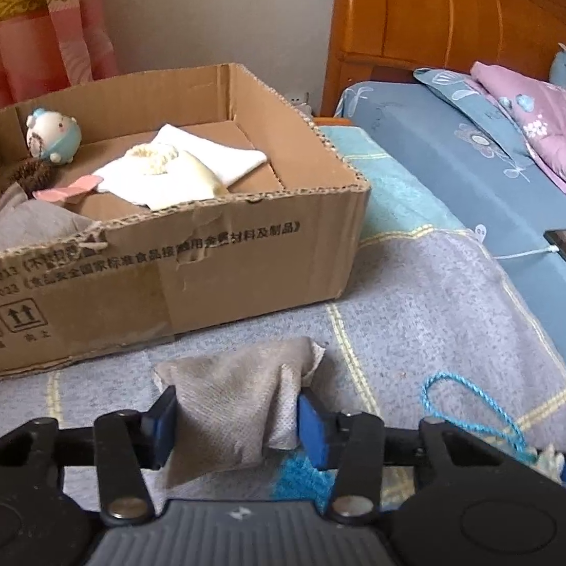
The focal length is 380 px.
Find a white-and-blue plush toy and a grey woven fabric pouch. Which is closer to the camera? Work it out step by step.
White-and-blue plush toy: at (55, 137), depth ≈ 26.6 cm
Grey woven fabric pouch: at (240, 412), depth ≈ 13.4 cm
Depths: 13.4 < 26.6
Closer: grey woven fabric pouch
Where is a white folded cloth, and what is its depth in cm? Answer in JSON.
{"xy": [214, 155], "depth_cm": 27.4}
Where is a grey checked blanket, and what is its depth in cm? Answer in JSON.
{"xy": [425, 319], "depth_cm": 20.8}
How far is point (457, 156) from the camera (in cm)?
61.9
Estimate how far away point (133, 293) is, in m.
0.16
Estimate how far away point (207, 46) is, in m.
0.86
